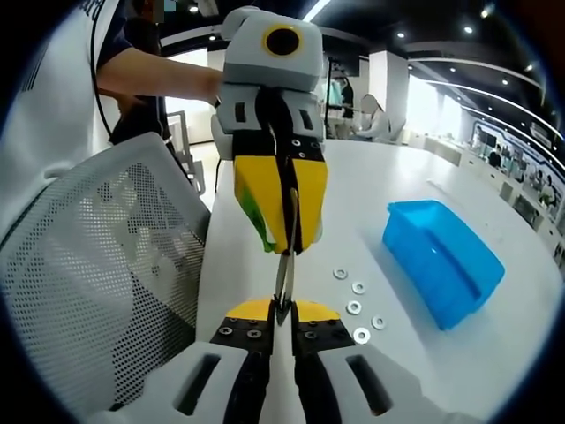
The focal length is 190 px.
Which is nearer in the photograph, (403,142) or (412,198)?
(412,198)

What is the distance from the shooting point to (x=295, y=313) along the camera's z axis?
9.1 centimetres

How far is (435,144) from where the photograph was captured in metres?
2.079

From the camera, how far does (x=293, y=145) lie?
10.2 centimetres

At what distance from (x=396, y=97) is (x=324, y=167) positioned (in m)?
4.434

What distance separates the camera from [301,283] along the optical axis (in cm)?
17.8

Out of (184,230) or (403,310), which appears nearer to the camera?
(403,310)

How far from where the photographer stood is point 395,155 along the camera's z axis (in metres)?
0.637

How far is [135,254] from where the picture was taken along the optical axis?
0.463ft

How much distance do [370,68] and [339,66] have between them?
8.970 feet

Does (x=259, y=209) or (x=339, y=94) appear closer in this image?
(x=259, y=209)

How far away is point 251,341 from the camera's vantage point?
67mm

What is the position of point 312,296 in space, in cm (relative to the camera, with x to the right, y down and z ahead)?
(2.7, 7.7, 16.5)

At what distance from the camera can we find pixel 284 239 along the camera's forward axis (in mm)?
81

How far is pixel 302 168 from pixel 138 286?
0.176 metres

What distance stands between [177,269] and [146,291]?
0.056 meters

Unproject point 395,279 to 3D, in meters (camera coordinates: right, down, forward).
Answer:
(0.124, 0.071, 0.174)
